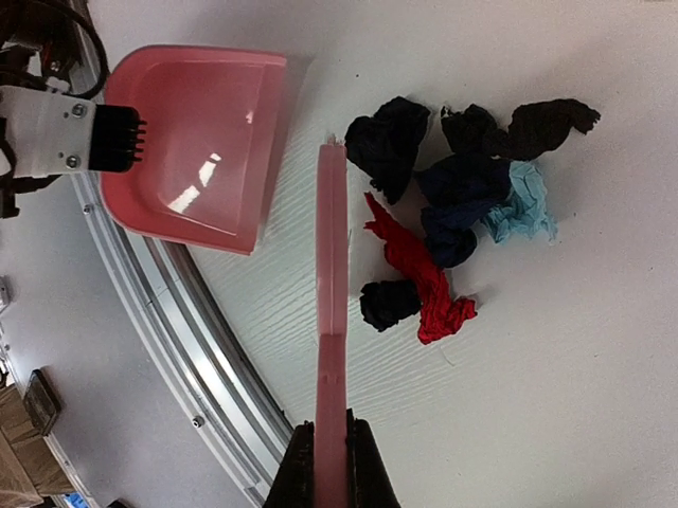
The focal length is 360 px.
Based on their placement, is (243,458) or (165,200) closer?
(165,200)

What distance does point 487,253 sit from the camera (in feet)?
0.731

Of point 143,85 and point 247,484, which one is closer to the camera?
point 143,85

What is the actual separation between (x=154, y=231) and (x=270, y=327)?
0.119m

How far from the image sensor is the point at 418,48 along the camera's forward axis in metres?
0.216

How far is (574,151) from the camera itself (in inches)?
7.62

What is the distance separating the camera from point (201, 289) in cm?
29.8

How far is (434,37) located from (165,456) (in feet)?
1.585

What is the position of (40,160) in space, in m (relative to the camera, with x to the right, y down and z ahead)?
(-0.144, -0.047, 0.137)

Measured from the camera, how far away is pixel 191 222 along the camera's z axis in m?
0.266

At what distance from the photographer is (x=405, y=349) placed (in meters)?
0.250

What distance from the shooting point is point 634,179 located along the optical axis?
181mm

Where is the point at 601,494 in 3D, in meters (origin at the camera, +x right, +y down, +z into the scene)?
(0.237, 0.211, 0.209)

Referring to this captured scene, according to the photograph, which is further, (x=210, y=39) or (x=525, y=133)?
(x=210, y=39)

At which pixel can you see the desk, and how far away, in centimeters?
[551,402], 21.9 centimeters

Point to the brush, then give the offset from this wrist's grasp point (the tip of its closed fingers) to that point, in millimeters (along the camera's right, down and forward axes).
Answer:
(332,275), offset (1, -46, 17)

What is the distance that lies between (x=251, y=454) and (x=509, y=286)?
0.879 feet

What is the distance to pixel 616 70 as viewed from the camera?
17.2 cm

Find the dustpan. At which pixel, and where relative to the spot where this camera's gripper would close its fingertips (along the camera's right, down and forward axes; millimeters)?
(201, 148), offset (-95, -131, 157)

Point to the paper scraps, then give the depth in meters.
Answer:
(450, 217), 0.207 meters

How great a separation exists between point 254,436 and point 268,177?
224 mm
